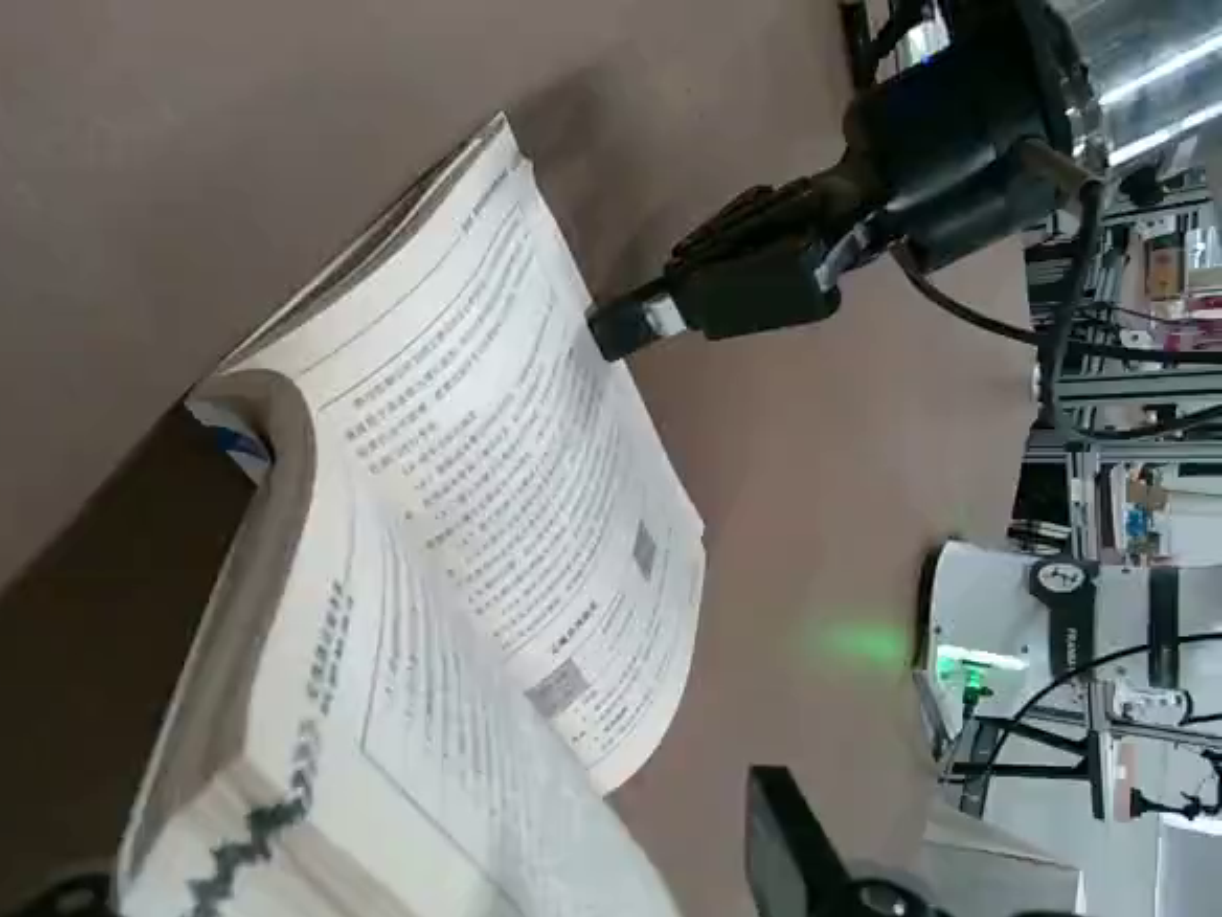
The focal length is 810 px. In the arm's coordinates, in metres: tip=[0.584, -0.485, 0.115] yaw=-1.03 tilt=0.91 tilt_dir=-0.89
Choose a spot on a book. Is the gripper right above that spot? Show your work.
Book: at (442, 647)
Going straight down, the gripper lands at: (487, 769)
Error right in the image ≈ 0.007 m, ignoring height (the point only appears left of the landing spot because of the viewpoint)
Error up in the image ≈ 0.020 m
Image right, in the arm's axes = (cos(yaw), sin(yaw)) = (cos(-1.03), sin(-1.03)) = (0.515, -0.857)
Image up, in the arm's axes = (-sin(yaw), cos(yaw)) = (0.857, 0.515)
Move = error right × image right + error up × image up = 0.007 × (0.515, -0.857) + 0.020 × (0.857, 0.515) = (0.021, 0.004) m
New position = tip + move = (0.584, -0.485) + (0.021, 0.004) = (0.605, -0.481) m
Distance to move = √(0.021² + 0.004²) = 0.021 m
Lined up (within 0.02 m)? 0.021 ≥ 0.02, so no
